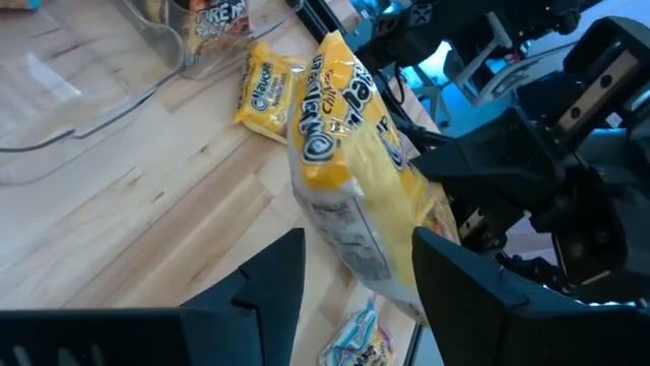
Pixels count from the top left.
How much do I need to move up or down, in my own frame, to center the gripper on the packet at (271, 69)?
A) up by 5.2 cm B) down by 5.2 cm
A) up by 5.2 cm
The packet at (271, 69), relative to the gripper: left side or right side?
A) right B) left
B) left
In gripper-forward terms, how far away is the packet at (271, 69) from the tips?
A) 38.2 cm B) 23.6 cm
A) 38.2 cm
